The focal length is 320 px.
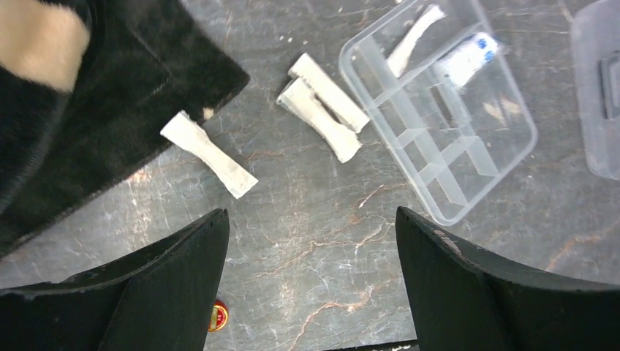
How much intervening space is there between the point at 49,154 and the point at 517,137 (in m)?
0.448

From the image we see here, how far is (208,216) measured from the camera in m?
0.130

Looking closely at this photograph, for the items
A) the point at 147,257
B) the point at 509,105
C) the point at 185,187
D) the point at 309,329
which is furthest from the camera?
the point at 509,105

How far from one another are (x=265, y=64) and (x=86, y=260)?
0.684 ft

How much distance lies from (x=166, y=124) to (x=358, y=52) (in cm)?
17.7

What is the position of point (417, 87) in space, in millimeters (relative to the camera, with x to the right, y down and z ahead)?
(100, -87, 307)

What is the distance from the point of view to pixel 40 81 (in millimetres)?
140

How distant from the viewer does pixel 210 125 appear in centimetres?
25.7

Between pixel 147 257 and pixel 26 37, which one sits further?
pixel 26 37

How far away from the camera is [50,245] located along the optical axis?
0.757 feet

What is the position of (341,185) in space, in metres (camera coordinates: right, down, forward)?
(0.025, 0.008, 0.301)

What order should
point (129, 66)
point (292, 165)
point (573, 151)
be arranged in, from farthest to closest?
1. point (573, 151)
2. point (292, 165)
3. point (129, 66)

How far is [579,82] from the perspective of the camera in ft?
1.277

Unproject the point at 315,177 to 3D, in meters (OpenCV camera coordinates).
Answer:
(0.000, 0.001, 0.291)

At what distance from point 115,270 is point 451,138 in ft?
1.061

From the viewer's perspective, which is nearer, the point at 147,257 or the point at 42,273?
the point at 147,257

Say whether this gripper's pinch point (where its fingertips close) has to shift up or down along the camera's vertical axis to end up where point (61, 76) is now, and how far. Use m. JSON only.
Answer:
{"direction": "up", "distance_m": 0.066}

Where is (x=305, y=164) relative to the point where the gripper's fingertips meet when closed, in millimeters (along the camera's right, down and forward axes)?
(-6, -29, 138)

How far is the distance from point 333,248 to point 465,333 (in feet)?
0.746

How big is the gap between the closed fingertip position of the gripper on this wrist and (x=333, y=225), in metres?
0.157

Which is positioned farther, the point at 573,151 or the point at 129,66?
the point at 573,151

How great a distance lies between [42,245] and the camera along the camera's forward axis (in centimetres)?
22.9

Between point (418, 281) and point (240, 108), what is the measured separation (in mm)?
203

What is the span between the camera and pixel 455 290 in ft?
0.281

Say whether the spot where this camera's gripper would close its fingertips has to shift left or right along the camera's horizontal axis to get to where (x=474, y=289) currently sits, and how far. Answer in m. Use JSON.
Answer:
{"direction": "right", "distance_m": 0.040}

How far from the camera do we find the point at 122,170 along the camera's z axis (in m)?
0.235

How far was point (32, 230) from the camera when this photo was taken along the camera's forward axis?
0.732ft
